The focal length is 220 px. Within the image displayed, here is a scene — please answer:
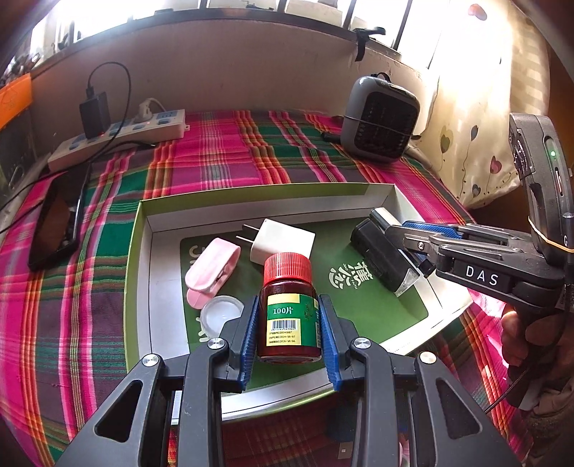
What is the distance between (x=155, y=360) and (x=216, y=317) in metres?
0.050

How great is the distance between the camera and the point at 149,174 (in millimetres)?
205

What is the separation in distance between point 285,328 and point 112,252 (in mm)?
153

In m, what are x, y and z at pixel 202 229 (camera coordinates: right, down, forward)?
(-0.068, -0.012, 0.170)

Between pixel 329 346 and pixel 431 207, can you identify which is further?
pixel 431 207

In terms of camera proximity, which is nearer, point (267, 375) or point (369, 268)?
point (267, 375)

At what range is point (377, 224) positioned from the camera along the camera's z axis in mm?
182

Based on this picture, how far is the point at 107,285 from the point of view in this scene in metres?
0.123

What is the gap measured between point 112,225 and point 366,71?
1.729 feet

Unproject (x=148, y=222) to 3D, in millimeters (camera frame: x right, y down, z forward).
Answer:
(-108, -17, 149)

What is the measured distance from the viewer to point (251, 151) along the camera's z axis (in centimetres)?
26.0

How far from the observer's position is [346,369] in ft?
0.229

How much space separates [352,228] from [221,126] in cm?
26.4

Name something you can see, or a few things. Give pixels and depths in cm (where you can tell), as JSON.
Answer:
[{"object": "clear round lid", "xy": [220, 316]}, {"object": "black phone", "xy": [53, 226]}, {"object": "red-capped pill bottle", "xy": [290, 319], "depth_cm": 9.5}, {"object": "shallow green-rimmed box", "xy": [250, 192], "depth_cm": 16.5}, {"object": "white charger plug", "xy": [282, 240], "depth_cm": 15.2}, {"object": "power strip", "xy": [118, 136], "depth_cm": 22.0}]

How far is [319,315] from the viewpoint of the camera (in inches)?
4.15

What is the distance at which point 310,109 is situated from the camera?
408mm

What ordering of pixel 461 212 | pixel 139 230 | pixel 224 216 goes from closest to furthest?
1. pixel 139 230
2. pixel 224 216
3. pixel 461 212

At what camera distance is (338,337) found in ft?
0.271
